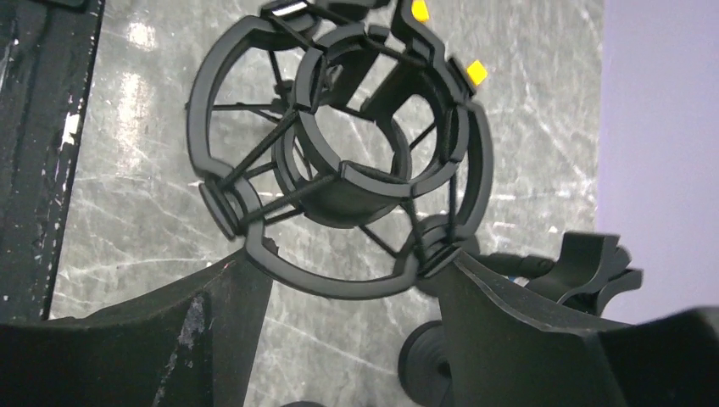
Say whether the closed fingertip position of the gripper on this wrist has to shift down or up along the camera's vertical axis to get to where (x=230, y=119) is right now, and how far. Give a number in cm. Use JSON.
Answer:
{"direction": "up", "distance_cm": 11.0}

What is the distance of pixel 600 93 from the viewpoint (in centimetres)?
61.7

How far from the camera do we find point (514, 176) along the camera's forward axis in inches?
21.38

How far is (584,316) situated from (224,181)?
0.100 metres

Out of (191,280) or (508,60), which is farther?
(508,60)

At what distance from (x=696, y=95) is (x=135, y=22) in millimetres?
703

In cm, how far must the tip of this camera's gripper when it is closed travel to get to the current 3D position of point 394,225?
32.6

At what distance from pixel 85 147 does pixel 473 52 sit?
0.493 meters

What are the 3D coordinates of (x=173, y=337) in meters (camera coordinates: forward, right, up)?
(0.073, -0.039, -0.027)

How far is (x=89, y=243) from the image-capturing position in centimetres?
35.8

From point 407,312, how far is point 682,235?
0.385m

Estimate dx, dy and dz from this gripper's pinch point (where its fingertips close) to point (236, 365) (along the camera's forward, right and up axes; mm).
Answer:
(-40, -33, -30)

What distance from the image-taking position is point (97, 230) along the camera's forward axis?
361mm

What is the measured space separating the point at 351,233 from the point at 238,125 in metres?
0.181

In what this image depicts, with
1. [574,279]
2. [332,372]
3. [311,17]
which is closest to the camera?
[311,17]

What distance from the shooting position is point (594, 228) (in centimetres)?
59.5

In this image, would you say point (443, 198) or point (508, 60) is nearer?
point (443, 198)

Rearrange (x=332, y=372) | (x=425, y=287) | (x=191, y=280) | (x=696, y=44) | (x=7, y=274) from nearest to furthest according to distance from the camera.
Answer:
(x=191, y=280), (x=7, y=274), (x=332, y=372), (x=425, y=287), (x=696, y=44)

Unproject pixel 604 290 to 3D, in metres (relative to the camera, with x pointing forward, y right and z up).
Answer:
(0.271, 0.178, -0.066)

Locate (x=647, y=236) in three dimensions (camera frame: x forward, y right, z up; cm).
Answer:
(52.8, 40.8, -5.1)

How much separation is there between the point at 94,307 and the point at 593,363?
0.435m

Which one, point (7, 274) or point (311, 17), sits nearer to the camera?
point (311, 17)

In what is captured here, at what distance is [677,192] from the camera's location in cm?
50.1

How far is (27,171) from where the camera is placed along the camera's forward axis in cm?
34.2

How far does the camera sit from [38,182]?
1.132 feet

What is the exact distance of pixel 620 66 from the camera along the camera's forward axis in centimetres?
60.0

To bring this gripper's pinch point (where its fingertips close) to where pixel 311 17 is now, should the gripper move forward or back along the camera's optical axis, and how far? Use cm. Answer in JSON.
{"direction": "back", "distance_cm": 2.7}
